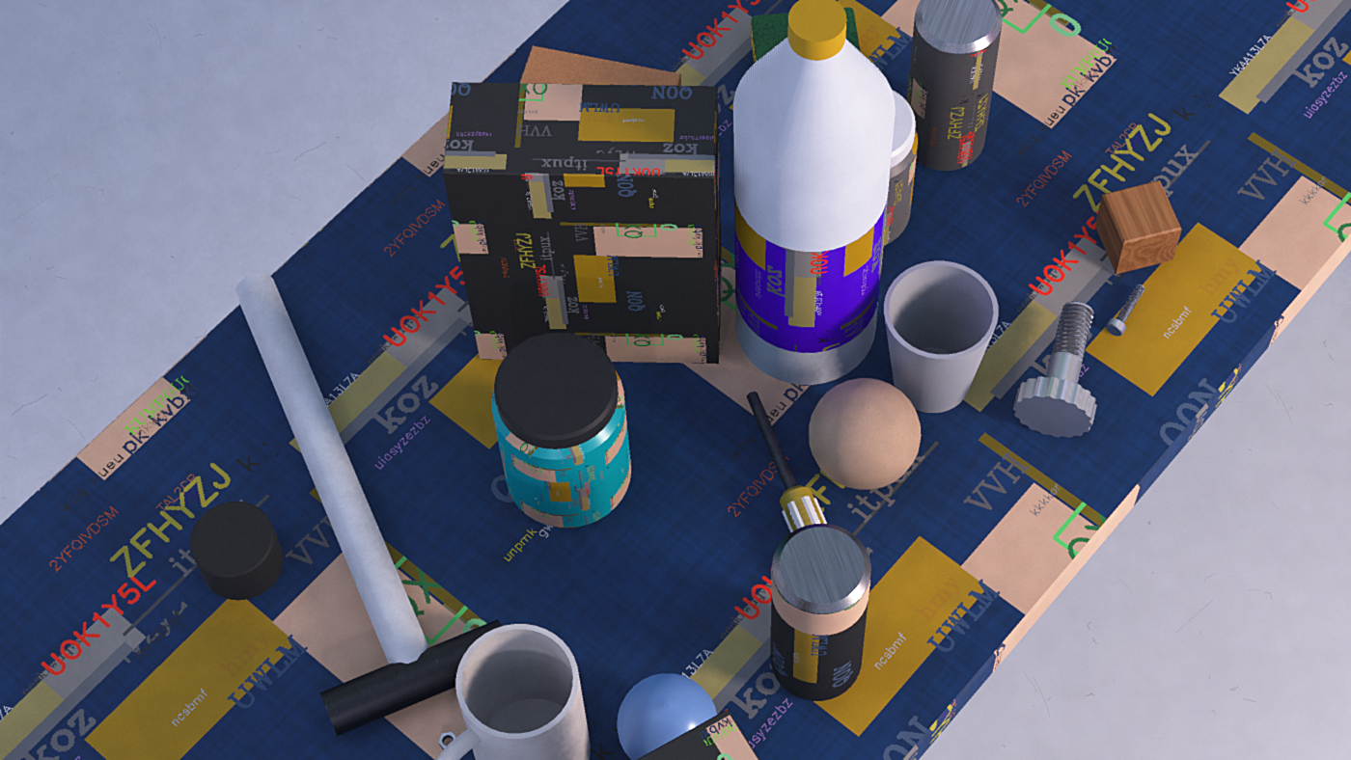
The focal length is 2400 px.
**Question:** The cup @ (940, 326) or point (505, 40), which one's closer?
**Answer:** cup @ (940, 326)

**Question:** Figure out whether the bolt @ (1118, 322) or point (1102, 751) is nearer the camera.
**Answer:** bolt @ (1118, 322)

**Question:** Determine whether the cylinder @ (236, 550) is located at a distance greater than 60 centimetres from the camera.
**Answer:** Yes.

